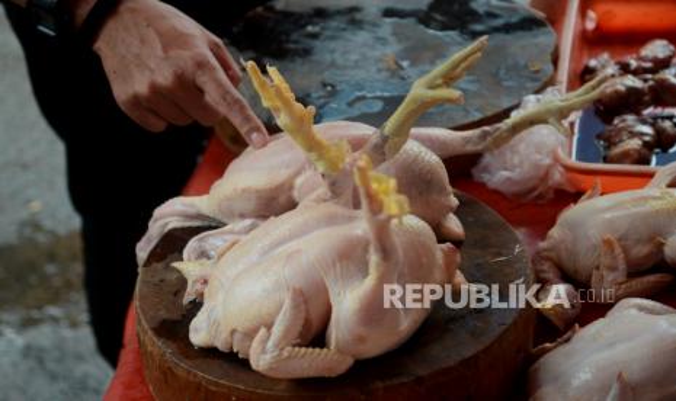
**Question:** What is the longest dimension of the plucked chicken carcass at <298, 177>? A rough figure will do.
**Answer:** roughly 0.5 m

